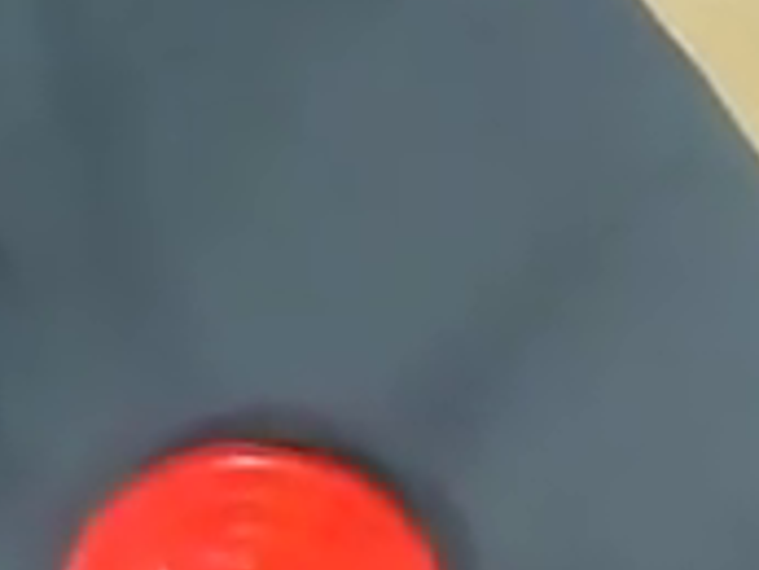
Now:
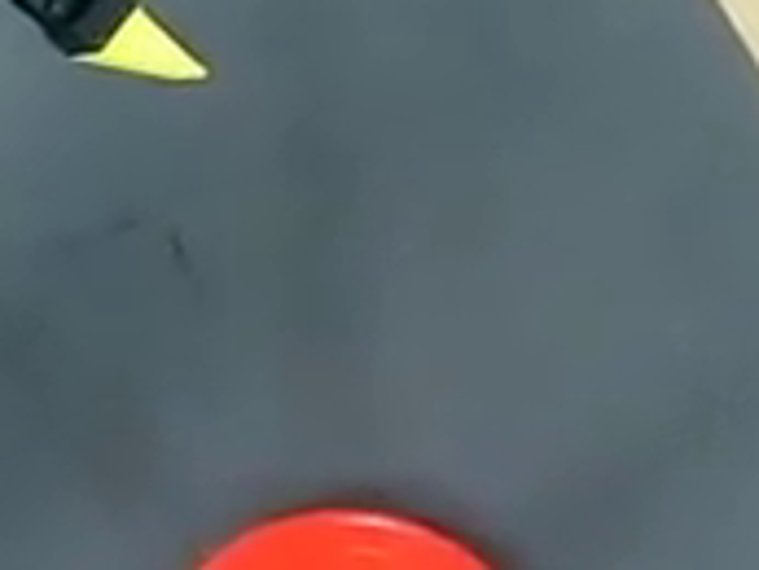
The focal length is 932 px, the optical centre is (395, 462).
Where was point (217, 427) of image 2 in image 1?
[58, 405]
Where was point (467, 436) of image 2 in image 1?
[307, 350]
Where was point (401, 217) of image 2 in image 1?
[190, 138]
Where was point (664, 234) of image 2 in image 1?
[470, 91]
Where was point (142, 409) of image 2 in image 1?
out of view
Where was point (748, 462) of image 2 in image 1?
[600, 310]
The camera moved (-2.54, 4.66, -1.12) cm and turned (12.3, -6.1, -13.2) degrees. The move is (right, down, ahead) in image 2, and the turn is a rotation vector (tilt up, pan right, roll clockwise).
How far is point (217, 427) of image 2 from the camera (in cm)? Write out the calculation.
Same point in image 1: (58, 405)
Lens distortion: too large to triangulate
Estimated depth ≈ 41.2 cm
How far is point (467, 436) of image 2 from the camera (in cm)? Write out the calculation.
Same point in image 1: (307, 350)
Lens distortion: small
Corrected for the turn = (307, 350) rotated by (-12.3, 6.1, 13.2) degrees = (411, 544)
Parallax in y = 544 − 436 = 108 px
Pixels from centre = 544 − 462 = 82 px
Depth = (focal length × move down − pixels from centre × move ahead) ÷ parallax = (932 × 4.66 − 82 × (-1.12)) ÷ 108 = (4343.12 − (-91.84)) ÷ 108 = 4434.96 ÷ 108 = 41.1 cm
